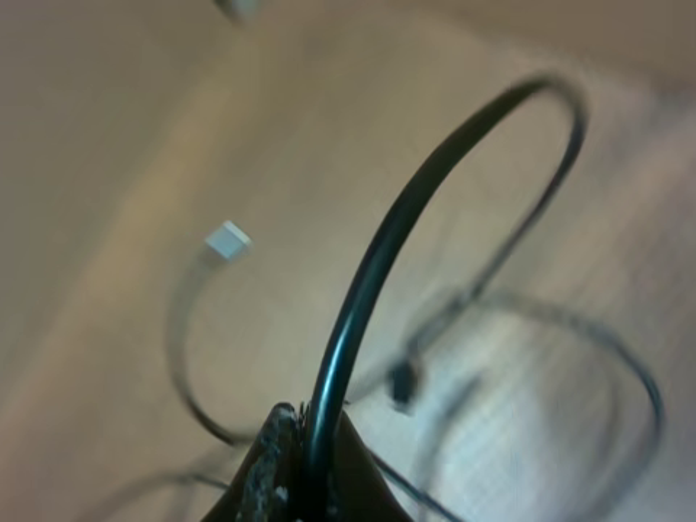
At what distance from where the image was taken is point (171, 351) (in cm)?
41.9

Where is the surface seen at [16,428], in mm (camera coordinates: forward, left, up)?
(467, 345, -175)

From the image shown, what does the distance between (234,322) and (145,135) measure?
8.50 inches

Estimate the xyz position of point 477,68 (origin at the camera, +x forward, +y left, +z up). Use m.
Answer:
(0.375, -0.102, 0.151)

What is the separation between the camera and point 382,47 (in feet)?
1.348

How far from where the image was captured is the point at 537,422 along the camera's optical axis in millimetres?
307

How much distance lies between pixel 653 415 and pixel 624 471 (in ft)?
0.123

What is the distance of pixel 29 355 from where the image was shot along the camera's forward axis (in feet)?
1.577

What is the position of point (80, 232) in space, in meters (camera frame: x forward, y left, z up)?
(0.459, 0.271, 0.029)

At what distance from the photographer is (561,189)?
334mm

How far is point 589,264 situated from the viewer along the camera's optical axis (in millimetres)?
317

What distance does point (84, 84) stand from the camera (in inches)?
15.29

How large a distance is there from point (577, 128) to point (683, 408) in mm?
191

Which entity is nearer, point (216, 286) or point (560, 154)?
point (560, 154)

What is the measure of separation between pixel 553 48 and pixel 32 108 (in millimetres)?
404

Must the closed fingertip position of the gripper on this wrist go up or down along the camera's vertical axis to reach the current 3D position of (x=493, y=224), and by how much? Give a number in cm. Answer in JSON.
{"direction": "up", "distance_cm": 6.1}

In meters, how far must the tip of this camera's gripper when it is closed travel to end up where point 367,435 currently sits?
0.265

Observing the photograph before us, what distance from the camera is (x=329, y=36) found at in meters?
0.434

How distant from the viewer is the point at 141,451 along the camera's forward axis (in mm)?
407

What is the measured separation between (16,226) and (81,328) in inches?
4.69

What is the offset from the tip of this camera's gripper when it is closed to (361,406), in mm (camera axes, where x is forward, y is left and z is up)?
(253, -15, -73)

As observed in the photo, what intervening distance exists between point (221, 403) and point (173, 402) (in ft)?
0.166

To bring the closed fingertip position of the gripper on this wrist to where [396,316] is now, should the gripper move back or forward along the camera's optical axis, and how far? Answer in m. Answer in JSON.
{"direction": "forward", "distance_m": 0.260}

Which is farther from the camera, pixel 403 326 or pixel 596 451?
pixel 403 326

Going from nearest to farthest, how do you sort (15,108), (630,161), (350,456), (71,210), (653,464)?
1. (350,456)
2. (653,464)
3. (630,161)
4. (15,108)
5. (71,210)

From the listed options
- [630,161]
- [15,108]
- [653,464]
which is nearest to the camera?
[653,464]

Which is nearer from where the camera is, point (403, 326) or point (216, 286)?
point (403, 326)
